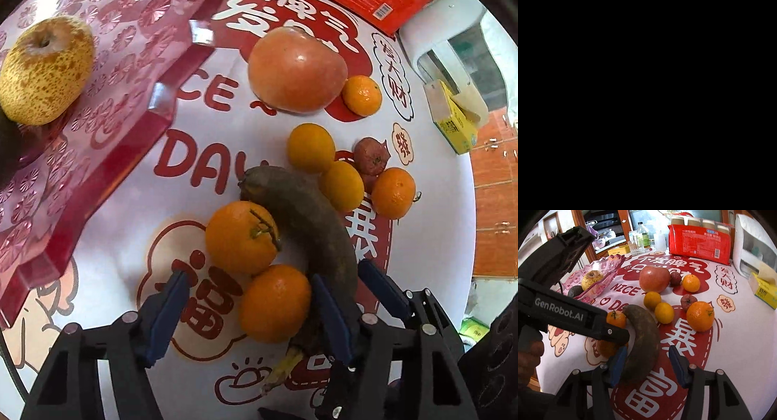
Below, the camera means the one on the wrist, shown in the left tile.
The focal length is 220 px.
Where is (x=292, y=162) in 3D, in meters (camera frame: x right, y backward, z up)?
(0.022, -0.144, 0.032)

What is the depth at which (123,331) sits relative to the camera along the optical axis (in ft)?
0.20

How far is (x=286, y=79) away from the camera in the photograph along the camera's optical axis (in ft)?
0.39

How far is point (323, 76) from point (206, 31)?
0.272 feet

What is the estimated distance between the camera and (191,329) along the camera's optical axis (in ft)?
0.38

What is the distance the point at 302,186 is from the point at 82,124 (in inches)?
5.52

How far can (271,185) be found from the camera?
0.393 ft

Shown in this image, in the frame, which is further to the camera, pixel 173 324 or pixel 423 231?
pixel 423 231

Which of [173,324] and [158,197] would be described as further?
[158,197]

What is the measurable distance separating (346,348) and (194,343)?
3.74 inches

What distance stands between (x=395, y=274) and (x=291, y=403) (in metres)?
0.16

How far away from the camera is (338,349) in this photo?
0.231ft

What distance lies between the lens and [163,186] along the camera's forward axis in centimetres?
12.1

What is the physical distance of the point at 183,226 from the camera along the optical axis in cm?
12.3

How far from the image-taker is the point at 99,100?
0.310ft

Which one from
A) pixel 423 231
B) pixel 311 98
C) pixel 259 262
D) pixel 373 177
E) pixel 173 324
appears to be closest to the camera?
pixel 173 324

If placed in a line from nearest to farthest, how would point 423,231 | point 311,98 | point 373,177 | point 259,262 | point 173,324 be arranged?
point 173,324 < point 259,262 < point 311,98 < point 373,177 < point 423,231

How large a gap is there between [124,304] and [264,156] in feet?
0.43

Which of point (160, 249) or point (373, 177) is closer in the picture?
point (160, 249)

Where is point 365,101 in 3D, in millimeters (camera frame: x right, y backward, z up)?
(97, -165, 99)

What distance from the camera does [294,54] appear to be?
109mm

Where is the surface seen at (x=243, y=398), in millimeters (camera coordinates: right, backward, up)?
(-10, -121, -142)

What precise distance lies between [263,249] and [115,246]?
0.278 feet
